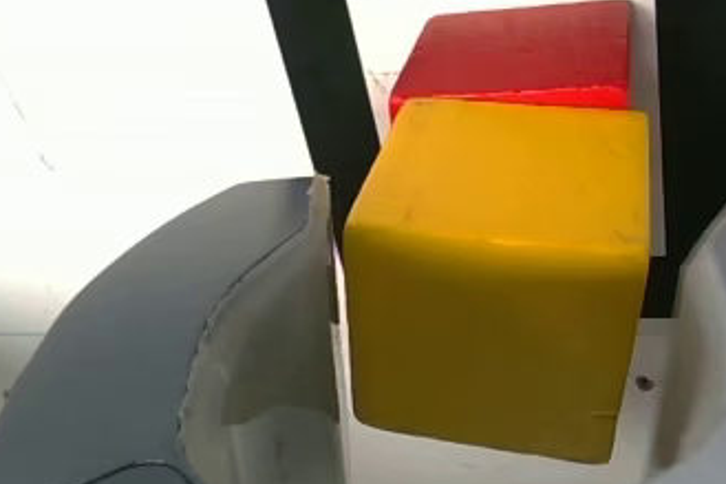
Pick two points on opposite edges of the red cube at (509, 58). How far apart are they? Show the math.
Physical size: about 4.0 cm
Opposite edges: (405, 62), (632, 54)
Apparent size = sqrt((632 - 405)^2 + (62 - 54)^2) = 227 px
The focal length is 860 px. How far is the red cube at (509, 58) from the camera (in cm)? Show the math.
Depth = focal length * physical size / apparent size = 860 * 4.0 / 227 = 15.2 cm
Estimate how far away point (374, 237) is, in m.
0.119
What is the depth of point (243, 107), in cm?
20.7
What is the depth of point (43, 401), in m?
0.085
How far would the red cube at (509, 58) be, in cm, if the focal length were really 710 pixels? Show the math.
Depth = focal length * physical size / apparent size = 710 * 4.0 / 227 = 12.5 cm
